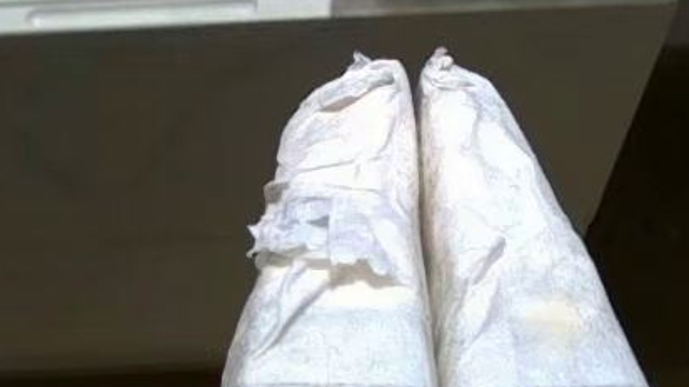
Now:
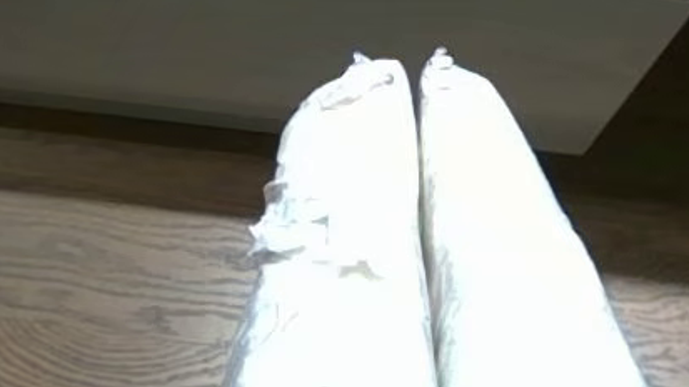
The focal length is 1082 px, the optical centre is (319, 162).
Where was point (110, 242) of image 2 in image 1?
out of view
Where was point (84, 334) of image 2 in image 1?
out of view
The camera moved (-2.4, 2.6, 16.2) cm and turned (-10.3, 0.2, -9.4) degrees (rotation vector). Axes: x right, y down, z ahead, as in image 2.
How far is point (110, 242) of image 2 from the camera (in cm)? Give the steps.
Match in image 1: out of view, so can't triangulate
Depth by eye ≈ 91.1 cm
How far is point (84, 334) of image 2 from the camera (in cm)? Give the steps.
Match in image 1: out of view, so can't triangulate
Depth by eye ≈ 88.1 cm
